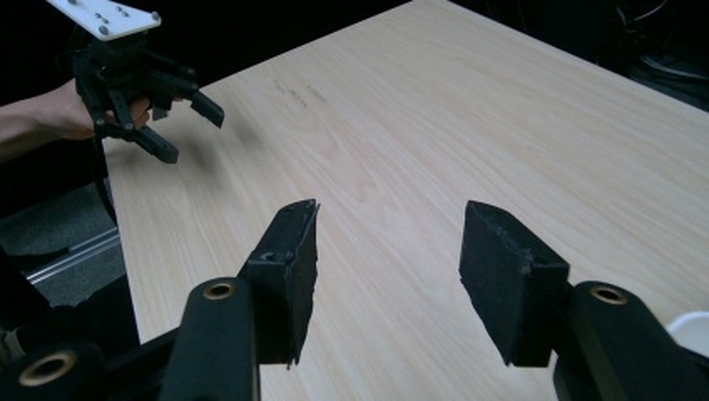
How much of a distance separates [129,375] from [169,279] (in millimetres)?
322

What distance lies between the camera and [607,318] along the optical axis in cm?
6.0

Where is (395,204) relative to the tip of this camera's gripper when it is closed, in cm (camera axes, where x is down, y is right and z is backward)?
(-0.5, 3.3, -25.3)

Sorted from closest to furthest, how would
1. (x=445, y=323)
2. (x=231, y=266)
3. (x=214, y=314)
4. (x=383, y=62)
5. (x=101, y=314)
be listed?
1. (x=214, y=314)
2. (x=445, y=323)
3. (x=231, y=266)
4. (x=101, y=314)
5. (x=383, y=62)

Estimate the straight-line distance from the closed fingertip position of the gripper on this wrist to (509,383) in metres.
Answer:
0.21

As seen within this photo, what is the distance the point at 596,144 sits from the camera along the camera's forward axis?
0.38 m

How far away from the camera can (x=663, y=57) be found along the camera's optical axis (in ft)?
4.62

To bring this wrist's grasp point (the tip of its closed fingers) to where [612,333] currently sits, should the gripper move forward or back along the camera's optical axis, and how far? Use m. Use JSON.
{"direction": "back", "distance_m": 0.055}

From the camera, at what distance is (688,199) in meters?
0.32

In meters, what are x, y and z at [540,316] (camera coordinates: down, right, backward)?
(0.023, 0.038, -0.072)

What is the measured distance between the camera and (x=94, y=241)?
1.27 m

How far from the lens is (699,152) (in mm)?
353

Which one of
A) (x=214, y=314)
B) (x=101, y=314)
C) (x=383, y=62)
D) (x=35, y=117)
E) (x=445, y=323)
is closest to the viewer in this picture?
(x=214, y=314)

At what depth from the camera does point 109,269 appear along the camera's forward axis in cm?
119.6

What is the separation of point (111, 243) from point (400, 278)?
1302mm

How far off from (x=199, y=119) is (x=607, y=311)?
0.54 m

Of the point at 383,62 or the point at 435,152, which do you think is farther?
the point at 383,62

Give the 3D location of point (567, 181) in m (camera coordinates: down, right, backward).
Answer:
(-0.020, 0.210, -0.354)

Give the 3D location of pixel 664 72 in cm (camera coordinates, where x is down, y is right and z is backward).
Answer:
(-49.2, 118.6, -137.2)

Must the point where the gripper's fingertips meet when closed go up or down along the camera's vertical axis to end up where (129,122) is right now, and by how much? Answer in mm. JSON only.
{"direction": "up", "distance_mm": 83}

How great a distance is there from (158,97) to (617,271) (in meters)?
0.48

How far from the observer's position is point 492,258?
0.08m

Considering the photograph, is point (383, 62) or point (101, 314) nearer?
point (101, 314)

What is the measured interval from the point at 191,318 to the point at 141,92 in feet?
1.37

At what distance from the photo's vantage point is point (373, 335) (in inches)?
11.30

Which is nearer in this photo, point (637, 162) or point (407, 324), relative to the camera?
point (407, 324)
